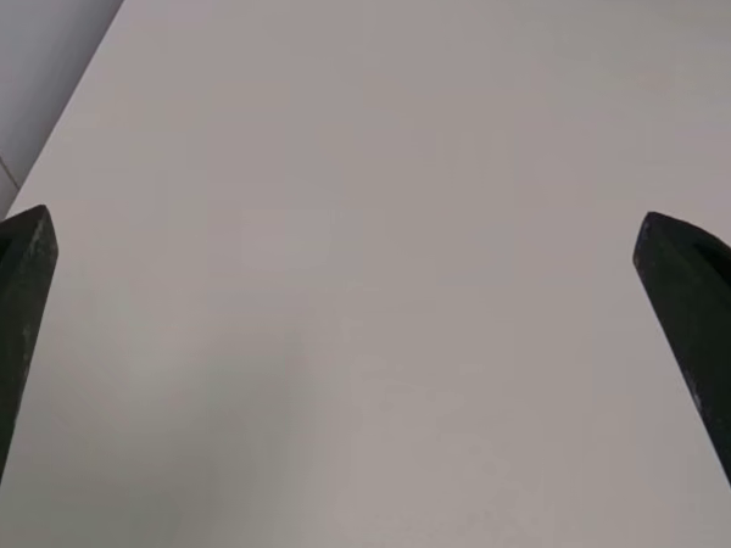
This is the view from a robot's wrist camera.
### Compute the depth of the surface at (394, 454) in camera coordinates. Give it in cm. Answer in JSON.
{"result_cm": 29.1}

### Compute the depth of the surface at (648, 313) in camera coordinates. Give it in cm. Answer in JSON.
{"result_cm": 32.1}

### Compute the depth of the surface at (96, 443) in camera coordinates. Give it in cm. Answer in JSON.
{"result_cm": 28.9}

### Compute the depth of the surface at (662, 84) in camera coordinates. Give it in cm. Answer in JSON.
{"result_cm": 38.2}

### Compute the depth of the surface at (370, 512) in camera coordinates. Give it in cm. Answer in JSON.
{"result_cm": 28.0}

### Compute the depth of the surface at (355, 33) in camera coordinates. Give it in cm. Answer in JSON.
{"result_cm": 39.9}

